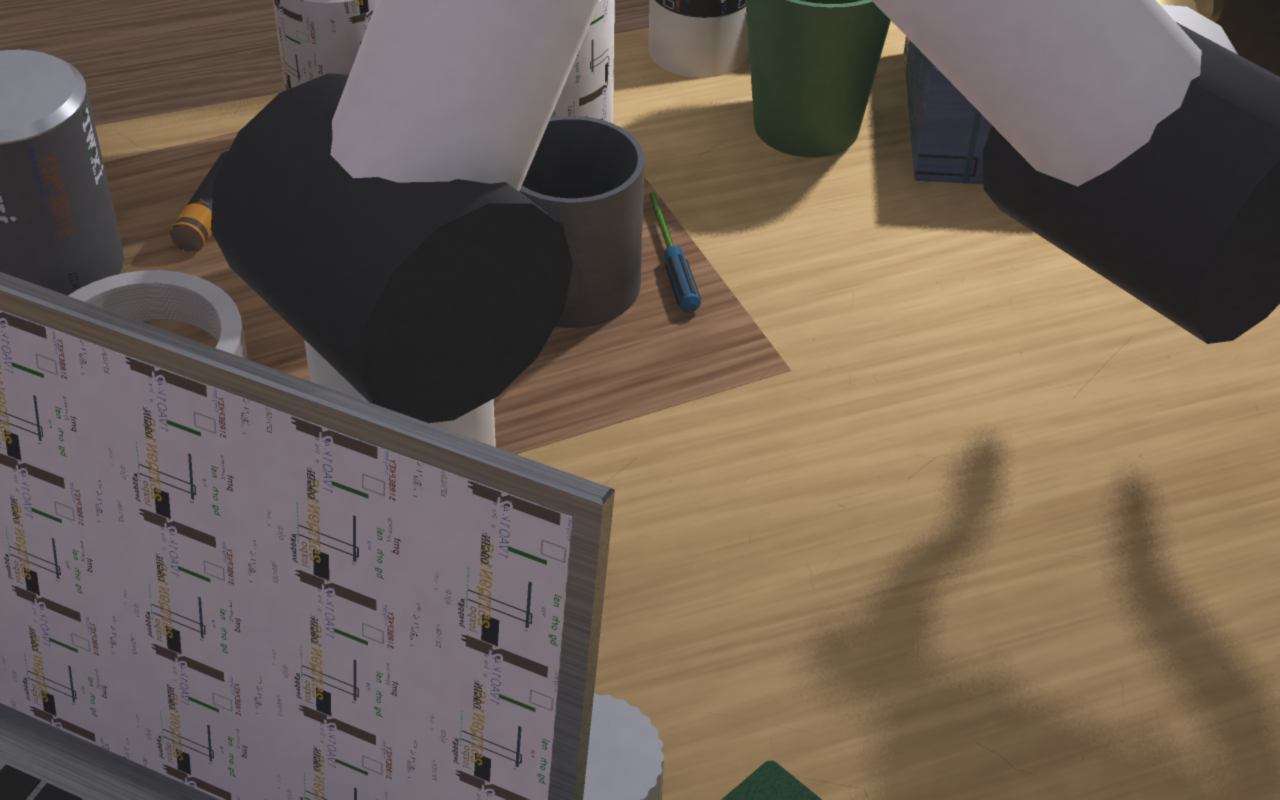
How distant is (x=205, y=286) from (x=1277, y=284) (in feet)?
1.610

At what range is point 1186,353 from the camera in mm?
881

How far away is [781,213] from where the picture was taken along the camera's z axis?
0.955 meters

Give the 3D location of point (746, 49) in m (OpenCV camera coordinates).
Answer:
(0.062, -0.205, 1.053)

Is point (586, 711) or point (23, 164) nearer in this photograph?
point (586, 711)

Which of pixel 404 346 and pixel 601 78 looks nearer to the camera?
pixel 404 346

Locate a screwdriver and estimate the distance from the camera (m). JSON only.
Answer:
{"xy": [677, 267], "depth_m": 0.903}

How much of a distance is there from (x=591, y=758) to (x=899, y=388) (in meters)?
0.276

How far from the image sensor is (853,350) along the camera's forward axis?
0.877 metres

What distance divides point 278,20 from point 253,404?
413mm

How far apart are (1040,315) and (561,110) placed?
0.266m

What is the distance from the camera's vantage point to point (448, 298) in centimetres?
59.0

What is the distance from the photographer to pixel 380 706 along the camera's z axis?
0.594 m

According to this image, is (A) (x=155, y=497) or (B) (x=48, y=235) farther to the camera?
(B) (x=48, y=235)

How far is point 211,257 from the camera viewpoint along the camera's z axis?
91.7 cm

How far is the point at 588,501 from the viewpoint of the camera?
509 millimetres

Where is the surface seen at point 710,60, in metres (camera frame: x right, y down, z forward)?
(0.041, -0.195, 1.038)

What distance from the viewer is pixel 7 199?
82.7 centimetres
